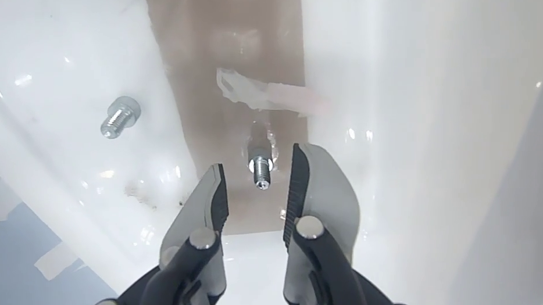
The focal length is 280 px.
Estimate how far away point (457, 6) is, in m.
0.106
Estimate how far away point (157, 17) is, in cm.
10.5
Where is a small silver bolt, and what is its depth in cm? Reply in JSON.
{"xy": [124, 111], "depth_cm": 12.1}
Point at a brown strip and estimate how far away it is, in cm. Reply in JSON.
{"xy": [228, 5], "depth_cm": 10.4}
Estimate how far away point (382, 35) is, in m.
0.112
